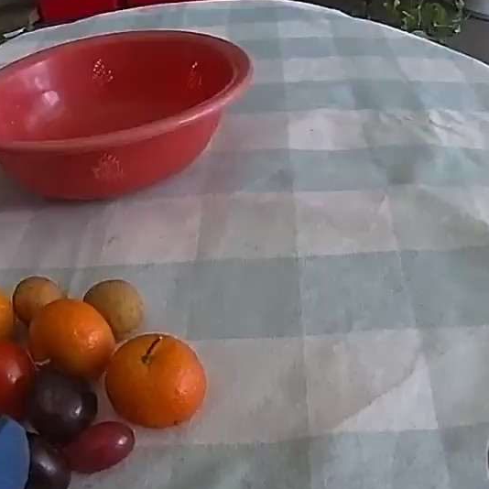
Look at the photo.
Prompt: Does a 9 cm opening suffice to grasp the large orange near column 155, row 380 across its width? Format: JSON
Response: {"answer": true}

Prompt: Determine the distance from the red plastic bowl near column 104, row 115 to the large orange near column 155, row 380. Give it in cm. Format: JSON
Response: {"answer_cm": 27.2}

